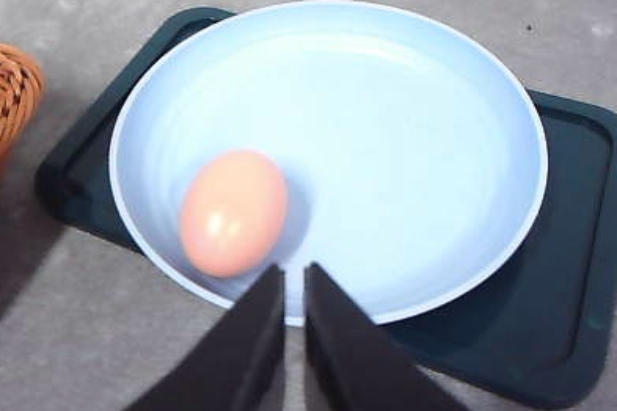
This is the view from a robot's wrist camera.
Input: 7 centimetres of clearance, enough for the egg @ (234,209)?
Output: Yes.
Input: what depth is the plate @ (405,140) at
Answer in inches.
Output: 14.0 inches.
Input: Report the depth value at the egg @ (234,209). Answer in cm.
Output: 28.8 centimetres.
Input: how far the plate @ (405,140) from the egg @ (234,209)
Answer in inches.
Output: 4.2 inches.
